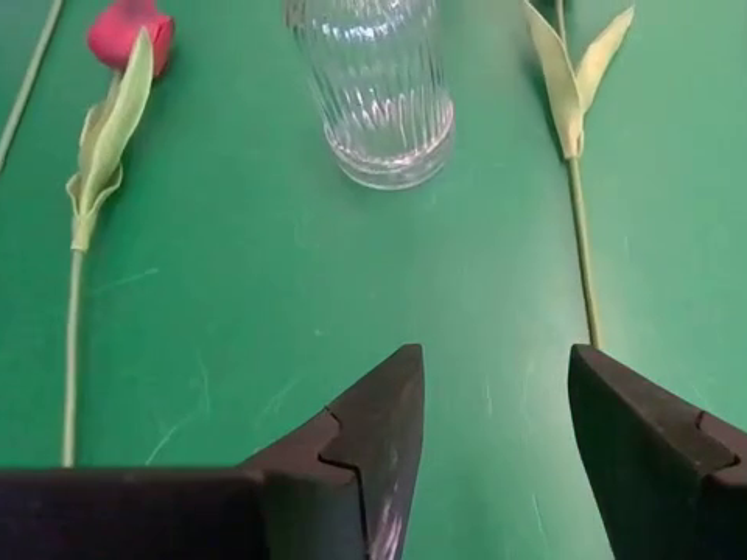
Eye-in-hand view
**For the leaf at x=604, y=47, what's the left/right correction for the gripper in inches?**
right 2.9 inches

**Relative to my gripper, is the stem at x=573, y=162 on the left or the right?**
right

**tool tip to the red flower at x=112, y=25, in tool frame
Use inches.**
left 7.6 inches / up 3.6 inches / forward 8.0 inches

**Depth to the stem at x=573, y=162, please. Use inches.**
9.9 inches

**What's the approach distance from the fingertips to the leaf at x=604, y=47 in inches?**
8.0 inches

